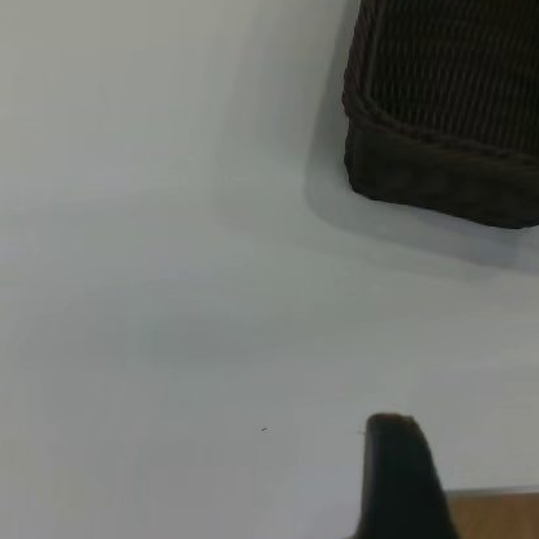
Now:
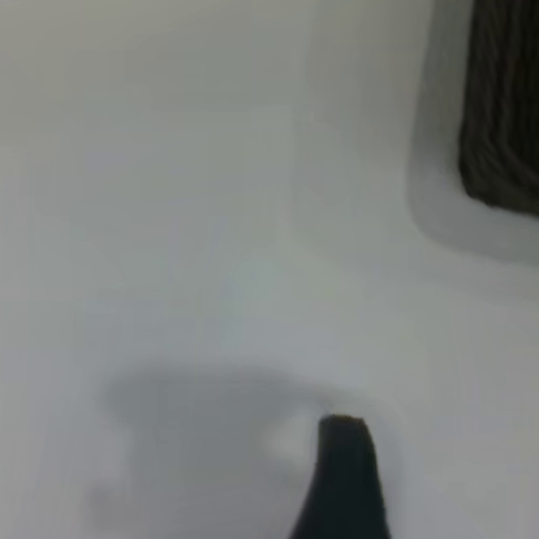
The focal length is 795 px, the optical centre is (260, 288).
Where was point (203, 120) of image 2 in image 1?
[141, 120]
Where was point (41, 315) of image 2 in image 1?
out of view
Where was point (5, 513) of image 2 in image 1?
out of view
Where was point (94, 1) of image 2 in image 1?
[63, 35]
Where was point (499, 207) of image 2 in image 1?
[377, 198]
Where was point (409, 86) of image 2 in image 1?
[308, 112]
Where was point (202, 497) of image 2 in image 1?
[107, 411]
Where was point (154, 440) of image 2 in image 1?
[69, 359]
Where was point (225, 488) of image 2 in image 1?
[130, 404]
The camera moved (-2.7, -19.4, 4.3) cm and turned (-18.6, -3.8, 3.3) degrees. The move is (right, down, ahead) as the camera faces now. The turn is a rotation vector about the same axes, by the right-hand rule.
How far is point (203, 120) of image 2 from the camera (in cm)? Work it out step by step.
In image 1: (141, 120)
Lens distortion: small
Corrected for the turn = (141, 120) rotated by (18.6, 3.8, -3.3) degrees = (164, -171)
Parallax in y = -171 - 120 = -291 px
Pixels from centre = -171 - 288 = -459 px
Depth = (focal length * move down - pixels from centre * move ahead) / parallax = (795 * (-19.4) - (-459) * 4.3) / (-291) = (-15423 - (-1973.7)) / (-291) = -13449.3 / (-291) = 46.2 cm
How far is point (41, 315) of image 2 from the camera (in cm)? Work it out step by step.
In image 1: out of view, so can't triangulate
Depth: about 44.9 cm
